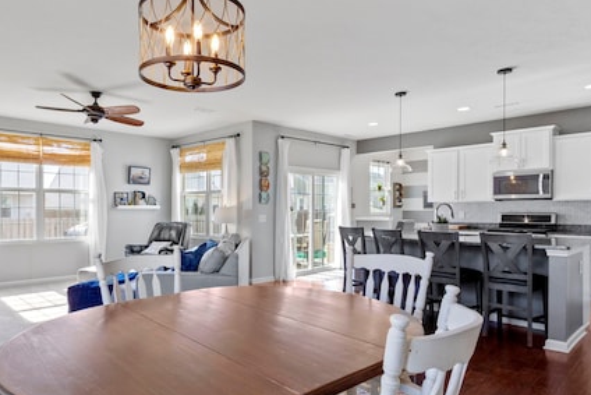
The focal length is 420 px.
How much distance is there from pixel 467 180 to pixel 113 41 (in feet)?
18.5

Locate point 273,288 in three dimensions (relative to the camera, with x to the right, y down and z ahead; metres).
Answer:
(-0.14, 0.53, 2.44)

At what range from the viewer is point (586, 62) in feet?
14.2

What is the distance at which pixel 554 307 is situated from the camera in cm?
391

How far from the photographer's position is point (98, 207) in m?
6.73

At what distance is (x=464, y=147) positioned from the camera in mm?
7012

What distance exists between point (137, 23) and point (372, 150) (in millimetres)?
6116

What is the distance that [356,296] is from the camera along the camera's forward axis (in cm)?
226

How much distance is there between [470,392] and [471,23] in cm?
262

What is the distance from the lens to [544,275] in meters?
4.16

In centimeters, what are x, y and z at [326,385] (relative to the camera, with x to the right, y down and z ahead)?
(8, 51, 114)

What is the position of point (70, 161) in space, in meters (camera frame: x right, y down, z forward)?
(-3.74, -0.60, 6.54)

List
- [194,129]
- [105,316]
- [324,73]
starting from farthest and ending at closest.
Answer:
[194,129], [324,73], [105,316]

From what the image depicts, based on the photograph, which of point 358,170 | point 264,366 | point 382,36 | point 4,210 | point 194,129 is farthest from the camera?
point 358,170

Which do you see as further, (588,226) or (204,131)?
(204,131)

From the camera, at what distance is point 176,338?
1451 millimetres

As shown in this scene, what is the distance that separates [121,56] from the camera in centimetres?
365

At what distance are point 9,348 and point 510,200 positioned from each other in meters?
6.88

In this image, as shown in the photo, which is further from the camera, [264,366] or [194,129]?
[194,129]

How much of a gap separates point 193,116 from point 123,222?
253cm

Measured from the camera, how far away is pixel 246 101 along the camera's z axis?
5423 mm

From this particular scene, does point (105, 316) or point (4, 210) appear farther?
point (4, 210)

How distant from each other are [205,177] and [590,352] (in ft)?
18.9
